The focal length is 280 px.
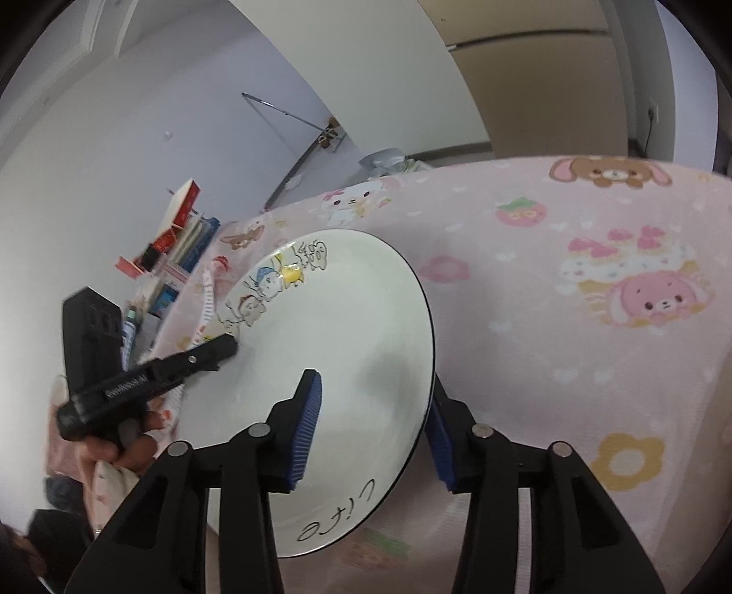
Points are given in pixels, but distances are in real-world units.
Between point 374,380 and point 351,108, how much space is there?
1.719m

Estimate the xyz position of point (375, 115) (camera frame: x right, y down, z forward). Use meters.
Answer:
(0.066, -1.105, 1.366)

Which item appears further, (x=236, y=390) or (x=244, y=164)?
(x=244, y=164)

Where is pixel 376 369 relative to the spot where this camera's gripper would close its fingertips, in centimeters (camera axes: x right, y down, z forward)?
(0.5, -0.4, 1.1)

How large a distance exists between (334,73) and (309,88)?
194.5 cm

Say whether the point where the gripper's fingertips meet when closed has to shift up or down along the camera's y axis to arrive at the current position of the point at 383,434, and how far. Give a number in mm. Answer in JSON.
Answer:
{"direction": "down", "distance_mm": 21}

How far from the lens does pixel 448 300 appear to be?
0.472 ft

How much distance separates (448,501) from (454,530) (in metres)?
0.014

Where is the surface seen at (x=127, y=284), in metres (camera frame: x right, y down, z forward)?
(-1.822, -0.160, 1.591)

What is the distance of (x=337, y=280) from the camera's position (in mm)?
180

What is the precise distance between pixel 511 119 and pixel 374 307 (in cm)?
91.4

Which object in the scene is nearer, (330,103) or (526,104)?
(526,104)

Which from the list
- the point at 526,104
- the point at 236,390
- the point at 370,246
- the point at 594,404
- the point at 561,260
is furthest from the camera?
the point at 526,104

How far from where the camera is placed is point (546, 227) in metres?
0.130

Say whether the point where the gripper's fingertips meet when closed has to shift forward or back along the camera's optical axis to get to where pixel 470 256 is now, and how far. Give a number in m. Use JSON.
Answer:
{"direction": "forward", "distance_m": 0.021}

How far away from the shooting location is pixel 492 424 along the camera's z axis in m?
0.101

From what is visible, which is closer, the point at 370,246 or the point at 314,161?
the point at 370,246

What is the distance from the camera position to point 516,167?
16.2cm

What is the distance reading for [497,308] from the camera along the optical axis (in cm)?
12.7

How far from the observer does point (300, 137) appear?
2654 millimetres

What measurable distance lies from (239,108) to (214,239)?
2626mm

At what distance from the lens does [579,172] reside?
131mm

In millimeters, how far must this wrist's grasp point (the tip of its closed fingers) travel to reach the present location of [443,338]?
43

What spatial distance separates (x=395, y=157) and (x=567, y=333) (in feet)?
4.621

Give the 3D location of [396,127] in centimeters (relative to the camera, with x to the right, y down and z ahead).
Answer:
(19.0, -104.5, 140.5)

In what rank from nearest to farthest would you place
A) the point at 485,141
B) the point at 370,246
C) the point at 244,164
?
the point at 370,246
the point at 485,141
the point at 244,164

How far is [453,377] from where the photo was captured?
0.122 meters
